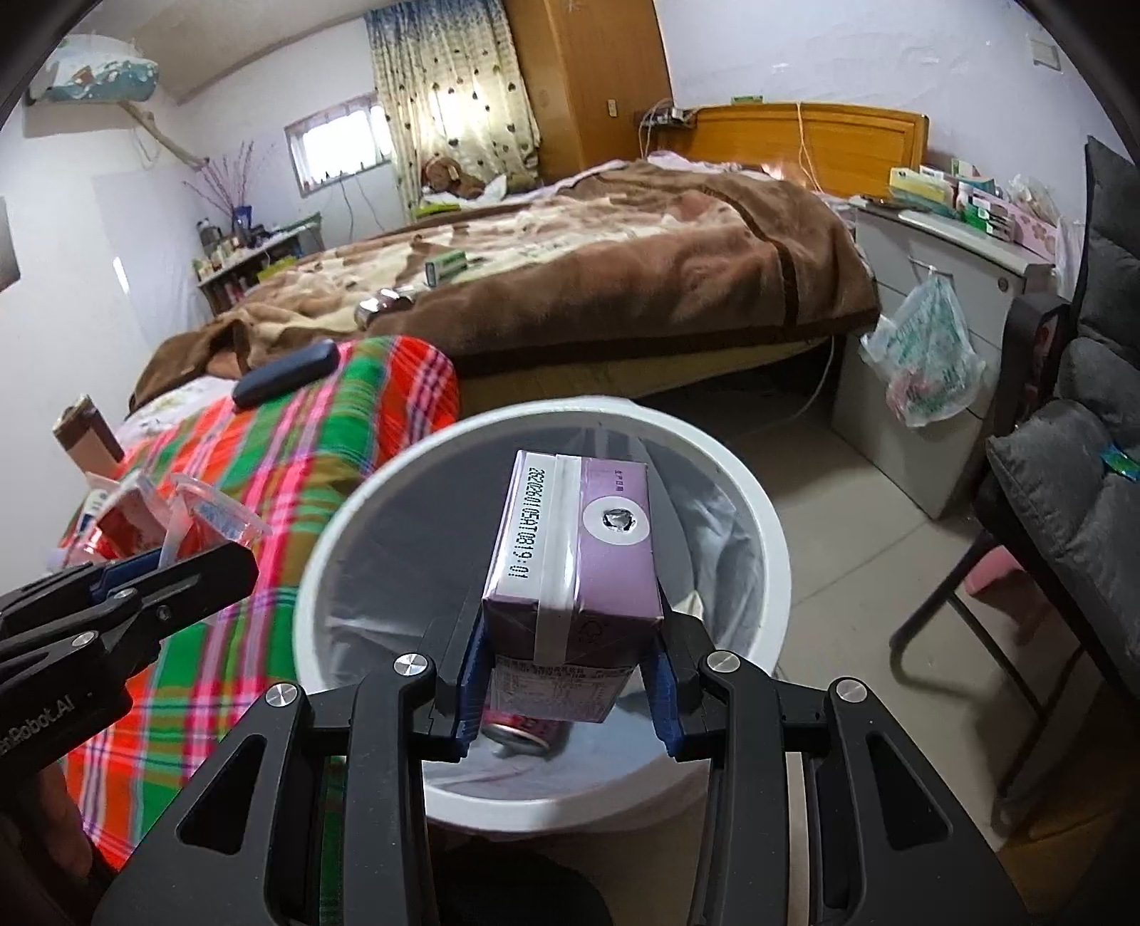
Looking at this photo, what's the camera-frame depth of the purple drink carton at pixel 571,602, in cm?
8
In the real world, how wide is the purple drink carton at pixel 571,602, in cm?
3
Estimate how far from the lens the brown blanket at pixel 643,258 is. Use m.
0.65
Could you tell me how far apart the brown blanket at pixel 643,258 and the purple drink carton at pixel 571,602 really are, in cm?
70
